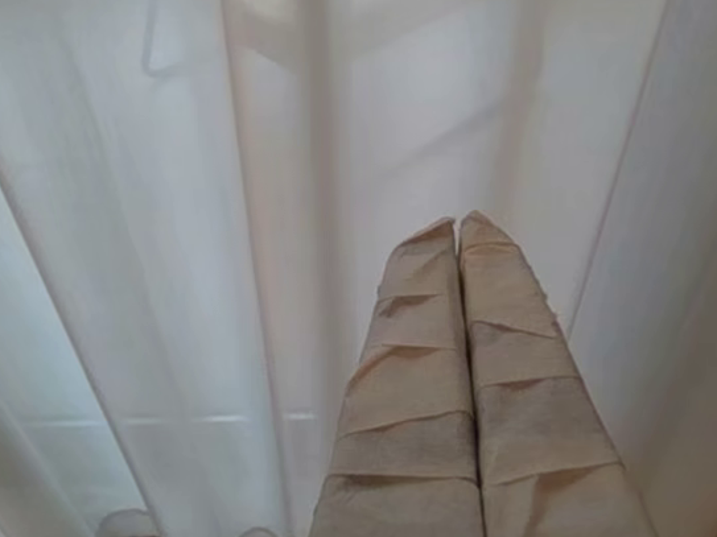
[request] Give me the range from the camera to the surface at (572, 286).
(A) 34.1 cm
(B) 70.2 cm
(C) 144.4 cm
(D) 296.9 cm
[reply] B
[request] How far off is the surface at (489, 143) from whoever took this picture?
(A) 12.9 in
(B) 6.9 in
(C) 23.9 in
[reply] C
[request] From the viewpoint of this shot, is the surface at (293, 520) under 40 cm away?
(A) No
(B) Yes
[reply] A
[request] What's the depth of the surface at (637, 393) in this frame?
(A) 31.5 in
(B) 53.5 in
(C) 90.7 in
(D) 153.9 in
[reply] A
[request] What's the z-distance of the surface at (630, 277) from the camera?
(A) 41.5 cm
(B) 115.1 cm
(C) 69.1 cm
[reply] C
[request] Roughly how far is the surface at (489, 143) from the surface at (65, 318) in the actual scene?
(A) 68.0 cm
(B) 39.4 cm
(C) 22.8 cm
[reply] B
